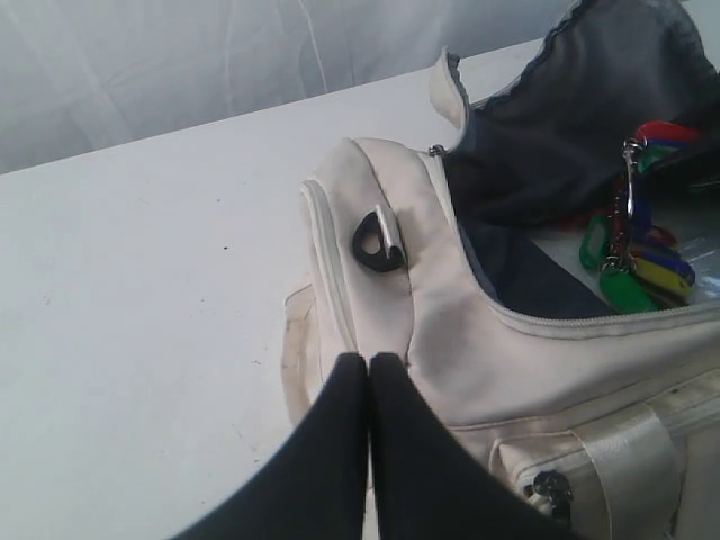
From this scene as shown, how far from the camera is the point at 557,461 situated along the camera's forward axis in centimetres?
24.1

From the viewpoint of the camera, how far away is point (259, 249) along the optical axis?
0.601m

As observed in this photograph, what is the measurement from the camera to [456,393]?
249mm

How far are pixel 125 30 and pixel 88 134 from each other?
181 millimetres

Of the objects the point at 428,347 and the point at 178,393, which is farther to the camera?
the point at 178,393

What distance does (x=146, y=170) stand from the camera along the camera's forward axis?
0.753m

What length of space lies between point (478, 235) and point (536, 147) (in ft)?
0.533

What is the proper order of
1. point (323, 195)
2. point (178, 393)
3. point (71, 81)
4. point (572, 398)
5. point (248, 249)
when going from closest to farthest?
point (572, 398), point (323, 195), point (178, 393), point (248, 249), point (71, 81)

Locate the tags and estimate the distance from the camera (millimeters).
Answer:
(641,264), 374 millimeters

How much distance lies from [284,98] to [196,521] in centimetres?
66.3

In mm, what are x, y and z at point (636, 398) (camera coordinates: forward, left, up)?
(254, -126, -70)

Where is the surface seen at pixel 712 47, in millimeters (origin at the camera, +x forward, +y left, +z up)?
(758, -480, 268)

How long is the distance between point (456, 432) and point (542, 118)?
0.329 meters

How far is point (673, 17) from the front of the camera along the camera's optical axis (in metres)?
0.423

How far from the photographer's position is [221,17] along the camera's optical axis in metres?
0.794

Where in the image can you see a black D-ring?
[377,241]

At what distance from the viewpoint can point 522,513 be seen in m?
0.063

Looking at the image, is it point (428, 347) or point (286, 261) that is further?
point (286, 261)

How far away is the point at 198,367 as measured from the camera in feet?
1.629
